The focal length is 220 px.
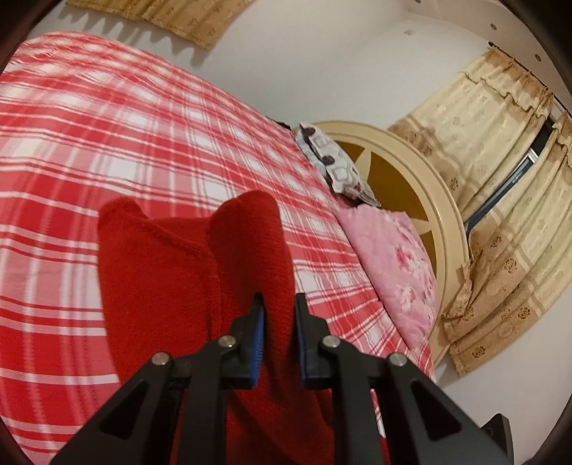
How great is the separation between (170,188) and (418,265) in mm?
849

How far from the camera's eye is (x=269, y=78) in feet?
5.169

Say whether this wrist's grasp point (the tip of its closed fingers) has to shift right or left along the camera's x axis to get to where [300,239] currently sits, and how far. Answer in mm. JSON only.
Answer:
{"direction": "right", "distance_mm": 46}

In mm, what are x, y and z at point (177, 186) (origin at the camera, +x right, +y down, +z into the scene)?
(-151, -85, 290)

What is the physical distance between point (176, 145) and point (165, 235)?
0.245 meters

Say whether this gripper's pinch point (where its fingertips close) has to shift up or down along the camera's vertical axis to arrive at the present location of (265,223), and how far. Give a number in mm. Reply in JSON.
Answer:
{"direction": "up", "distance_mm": 46}

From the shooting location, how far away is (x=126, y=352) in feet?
0.415

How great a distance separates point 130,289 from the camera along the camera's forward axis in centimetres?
15.5

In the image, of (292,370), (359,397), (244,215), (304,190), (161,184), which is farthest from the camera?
(304,190)

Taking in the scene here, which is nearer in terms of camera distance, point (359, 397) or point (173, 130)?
point (359, 397)

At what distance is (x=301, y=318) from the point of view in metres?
0.092

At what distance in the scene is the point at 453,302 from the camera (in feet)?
2.586

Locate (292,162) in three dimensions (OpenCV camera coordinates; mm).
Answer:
(52, -323, 830)

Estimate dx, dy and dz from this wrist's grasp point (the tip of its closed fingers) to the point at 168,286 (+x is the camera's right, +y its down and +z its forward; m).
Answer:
(-0.096, 0.002, 0.040)

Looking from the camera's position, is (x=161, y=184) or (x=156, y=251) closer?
(x=156, y=251)

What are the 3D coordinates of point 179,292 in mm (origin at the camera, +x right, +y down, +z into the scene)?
(-86, 42, 170)

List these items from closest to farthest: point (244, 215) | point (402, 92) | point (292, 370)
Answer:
point (292, 370)
point (244, 215)
point (402, 92)

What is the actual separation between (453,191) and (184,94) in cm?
133.1

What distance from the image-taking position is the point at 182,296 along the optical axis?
6.68 inches

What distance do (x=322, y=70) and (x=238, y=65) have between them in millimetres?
828

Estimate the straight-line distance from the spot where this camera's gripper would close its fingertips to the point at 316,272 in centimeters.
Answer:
32.4

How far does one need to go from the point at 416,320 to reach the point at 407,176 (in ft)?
2.726

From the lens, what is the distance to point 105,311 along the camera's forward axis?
134 millimetres

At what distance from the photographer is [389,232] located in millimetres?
772

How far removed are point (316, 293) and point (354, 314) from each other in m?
0.133

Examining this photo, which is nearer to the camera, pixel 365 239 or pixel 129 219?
pixel 129 219

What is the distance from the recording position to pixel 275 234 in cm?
11.6
